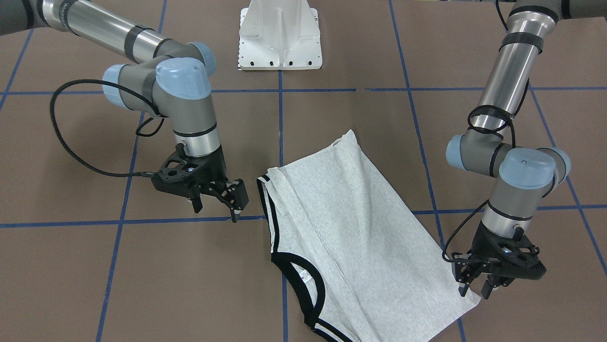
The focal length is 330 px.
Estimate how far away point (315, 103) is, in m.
0.991
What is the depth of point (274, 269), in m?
0.777
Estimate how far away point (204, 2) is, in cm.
113.5
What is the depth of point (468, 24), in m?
1.154
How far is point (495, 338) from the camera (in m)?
0.735
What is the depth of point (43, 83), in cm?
97.2
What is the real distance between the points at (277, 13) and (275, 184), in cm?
48.1
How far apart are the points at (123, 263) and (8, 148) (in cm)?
47.5
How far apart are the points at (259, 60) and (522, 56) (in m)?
0.695
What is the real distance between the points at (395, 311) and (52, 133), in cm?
101.7
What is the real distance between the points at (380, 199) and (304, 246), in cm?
23.5
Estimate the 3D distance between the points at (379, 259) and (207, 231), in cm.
42.6
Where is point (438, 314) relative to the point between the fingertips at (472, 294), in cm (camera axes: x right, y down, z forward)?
-6.5, 5.2, 2.1
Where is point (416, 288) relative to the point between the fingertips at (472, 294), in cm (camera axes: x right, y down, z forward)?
-10.3, 0.6, 5.4
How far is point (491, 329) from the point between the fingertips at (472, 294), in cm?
11.9
